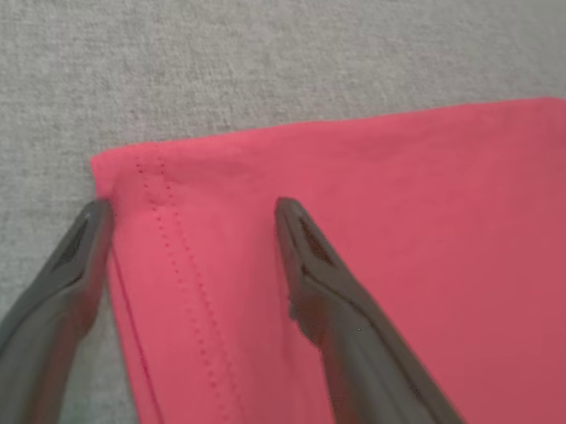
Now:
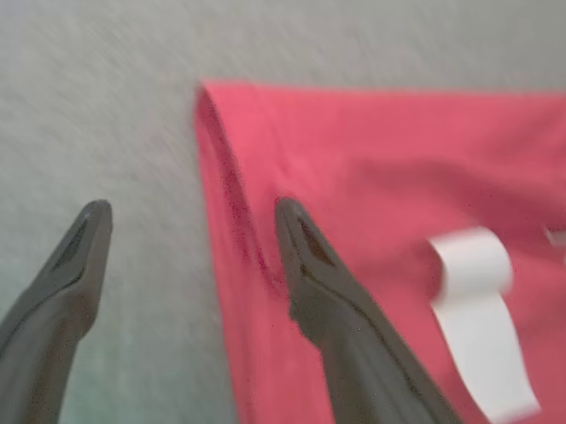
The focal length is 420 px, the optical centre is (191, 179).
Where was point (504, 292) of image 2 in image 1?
out of view
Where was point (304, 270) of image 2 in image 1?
on the gripper
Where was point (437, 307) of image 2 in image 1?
out of view
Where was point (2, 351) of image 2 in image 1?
on the gripper
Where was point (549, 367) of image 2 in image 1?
out of view
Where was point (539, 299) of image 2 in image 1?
out of view
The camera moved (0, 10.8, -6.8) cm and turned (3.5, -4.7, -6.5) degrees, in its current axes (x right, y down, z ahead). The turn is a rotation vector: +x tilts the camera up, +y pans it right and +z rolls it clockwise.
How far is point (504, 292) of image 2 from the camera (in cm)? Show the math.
Match in image 1: out of view, so can't triangulate
Depth by eye: about 13.4 cm
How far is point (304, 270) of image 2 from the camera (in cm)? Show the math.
Match in image 1: it moves with the camera, so can't triangulate
Depth by eye: about 8.4 cm
